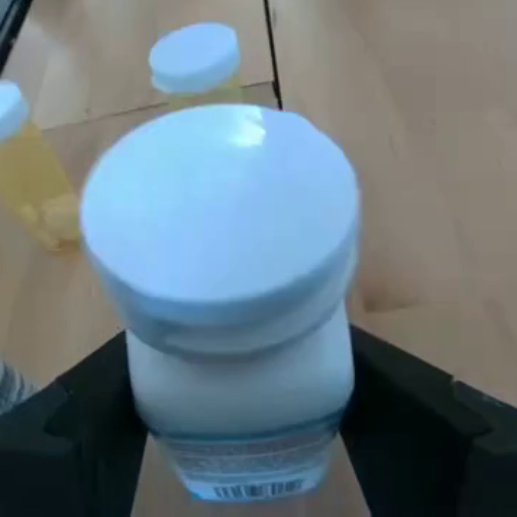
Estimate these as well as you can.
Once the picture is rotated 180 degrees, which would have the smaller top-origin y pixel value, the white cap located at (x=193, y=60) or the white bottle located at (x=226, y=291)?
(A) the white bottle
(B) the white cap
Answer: (A)
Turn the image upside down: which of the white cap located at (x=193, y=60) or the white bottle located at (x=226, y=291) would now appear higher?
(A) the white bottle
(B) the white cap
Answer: (A)
